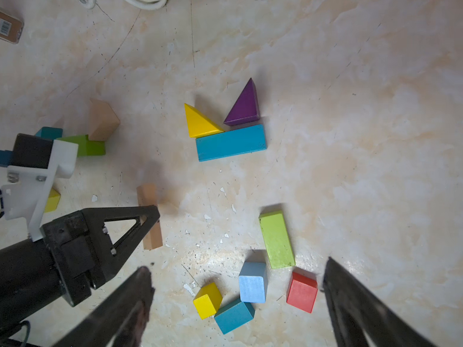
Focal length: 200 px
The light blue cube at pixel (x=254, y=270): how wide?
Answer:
Approx. 3.4 cm.
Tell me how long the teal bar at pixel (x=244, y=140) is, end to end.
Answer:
Approx. 9.0 cm.
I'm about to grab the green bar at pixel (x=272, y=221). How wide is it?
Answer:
Approx. 3.0 cm.
